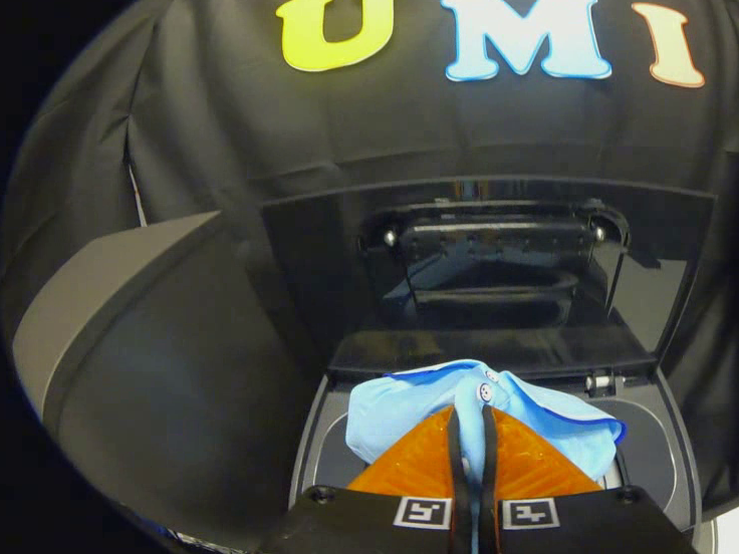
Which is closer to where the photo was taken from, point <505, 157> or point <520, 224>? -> Point <520, 224>.
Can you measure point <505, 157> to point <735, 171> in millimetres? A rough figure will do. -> Approx. 603 millimeters.
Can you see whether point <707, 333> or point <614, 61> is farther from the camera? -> Point <707, 333>.
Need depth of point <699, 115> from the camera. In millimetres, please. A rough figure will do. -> Approx. 363 millimeters.
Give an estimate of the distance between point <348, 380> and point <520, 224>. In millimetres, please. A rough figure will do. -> Approx. 254 millimeters.
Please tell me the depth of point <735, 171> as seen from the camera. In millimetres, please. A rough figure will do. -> Approx. 361 millimeters.
